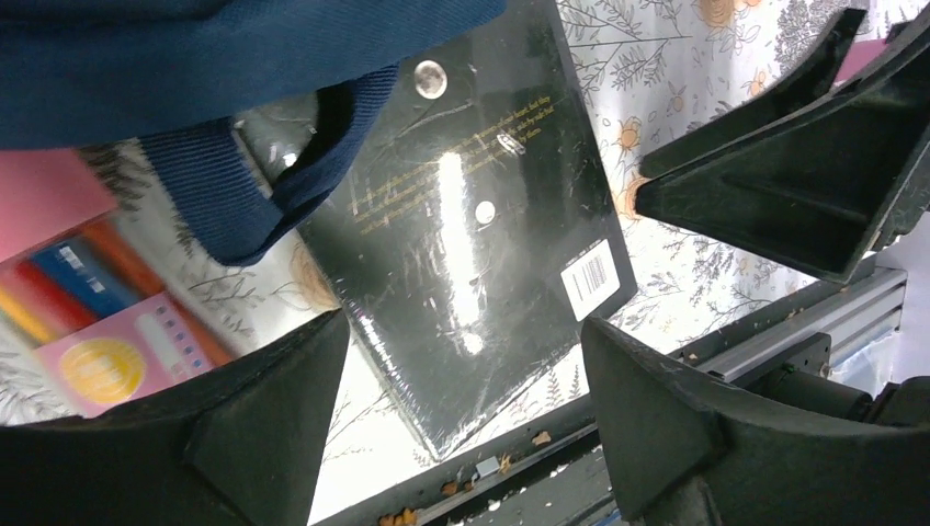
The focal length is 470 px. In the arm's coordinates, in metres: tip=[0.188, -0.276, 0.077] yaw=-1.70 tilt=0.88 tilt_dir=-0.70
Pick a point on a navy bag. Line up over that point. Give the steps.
Navy bag: at (144, 68)
Spot straight below the gripper: (394, 296)
Offset right in the image: about -0.078 m
Offset up in the image: about 0.072 m
Image right, in the arm's axes = (cos(yaw), sin(yaw)) = (cos(-1.70), sin(-1.70)) = (-0.129, -0.992)
Image up, in the arm's axes = (-sin(yaw), cos(yaw)) = (0.992, -0.129)
Move = offset right * image right + offset up * image up = -0.078 * (-0.129, -0.992) + 0.072 * (0.992, -0.129) = (0.081, 0.068) m
Goal = tip + move = (0.188, -0.276) + (0.081, 0.068) = (0.269, -0.208) m
Distance to move = sqrt(0.081^2 + 0.068^2) = 0.106 m
Lined up before moving (within 0.02 m)? 0.106 >= 0.02, so no
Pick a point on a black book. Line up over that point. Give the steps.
Black book: at (463, 235)
Spot straight below the gripper: (394, 296)
Offset right in the image: about 0.032 m
Offset up in the image: about 0.022 m
Image right, in the arm's axes = (cos(yaw), sin(yaw)) = (cos(-1.70), sin(-1.70)) = (-0.129, -0.992)
Image up, in the arm's axes = (-sin(yaw), cos(yaw)) = (0.992, -0.129)
Move = offset right * image right + offset up * image up = 0.032 * (-0.129, -0.992) + 0.022 * (0.992, -0.129) = (0.018, -0.035) m
Goal = tip + move = (0.188, -0.276) + (0.018, -0.035) = (0.206, -0.311) m
Distance to move = sqrt(0.018^2 + (-0.035)^2) = 0.039 m
Lined up before moving (within 0.02 m)? 0.039 >= 0.02, so no
